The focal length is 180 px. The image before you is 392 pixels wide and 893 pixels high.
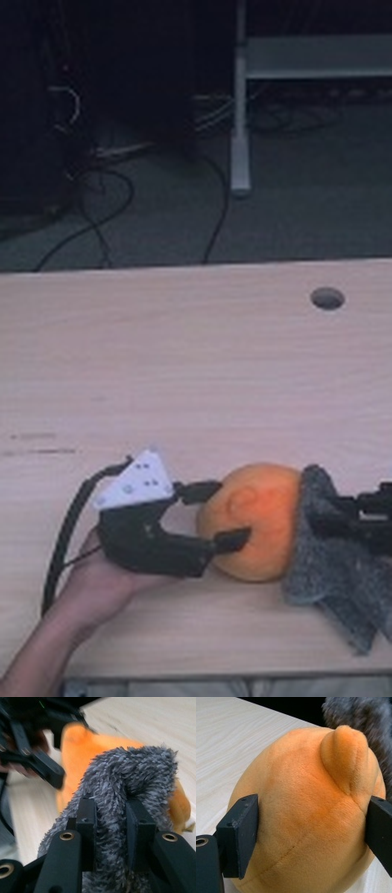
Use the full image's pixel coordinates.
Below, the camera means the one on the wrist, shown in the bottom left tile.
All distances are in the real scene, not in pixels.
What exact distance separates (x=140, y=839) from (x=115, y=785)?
29 millimetres

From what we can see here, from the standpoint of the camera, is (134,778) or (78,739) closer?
(134,778)

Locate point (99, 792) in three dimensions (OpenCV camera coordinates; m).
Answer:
(0.001, -0.001, 0.089)

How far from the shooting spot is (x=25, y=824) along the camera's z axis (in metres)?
0.269

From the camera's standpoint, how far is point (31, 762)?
0.163 meters

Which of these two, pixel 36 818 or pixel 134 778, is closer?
pixel 134 778

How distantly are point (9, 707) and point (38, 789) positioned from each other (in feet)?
0.519

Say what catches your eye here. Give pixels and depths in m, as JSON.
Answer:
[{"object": "fuzzy grey cloth", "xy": [129, 774], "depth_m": 0.090}]

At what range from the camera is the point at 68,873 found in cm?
4.9

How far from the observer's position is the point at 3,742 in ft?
0.527

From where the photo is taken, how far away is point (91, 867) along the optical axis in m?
0.074

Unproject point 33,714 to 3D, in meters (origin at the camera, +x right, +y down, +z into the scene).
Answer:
(-0.072, -0.091, 0.196)

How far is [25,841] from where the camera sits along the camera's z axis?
24.6 cm

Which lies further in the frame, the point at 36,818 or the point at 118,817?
the point at 36,818

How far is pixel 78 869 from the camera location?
0.051 meters

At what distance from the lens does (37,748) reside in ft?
0.747

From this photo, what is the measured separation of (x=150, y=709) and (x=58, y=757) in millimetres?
247

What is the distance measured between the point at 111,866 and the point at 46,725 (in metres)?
0.186
